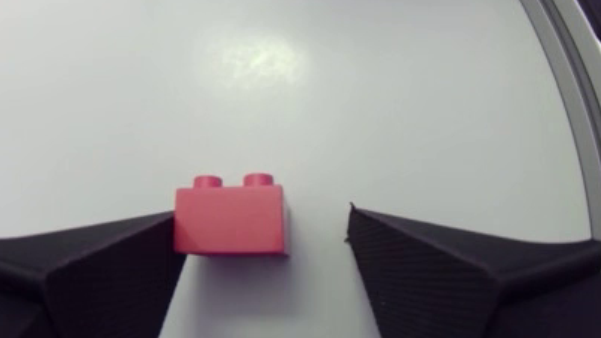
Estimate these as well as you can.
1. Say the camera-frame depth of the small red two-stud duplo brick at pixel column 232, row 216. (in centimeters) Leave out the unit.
9.4
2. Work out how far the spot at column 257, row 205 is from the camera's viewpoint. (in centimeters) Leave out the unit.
9.4
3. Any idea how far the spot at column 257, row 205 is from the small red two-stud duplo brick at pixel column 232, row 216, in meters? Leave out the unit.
0.008
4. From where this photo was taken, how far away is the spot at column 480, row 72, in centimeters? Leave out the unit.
13.8
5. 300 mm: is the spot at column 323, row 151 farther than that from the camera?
no
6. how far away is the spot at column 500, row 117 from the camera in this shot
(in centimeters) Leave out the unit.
13.1
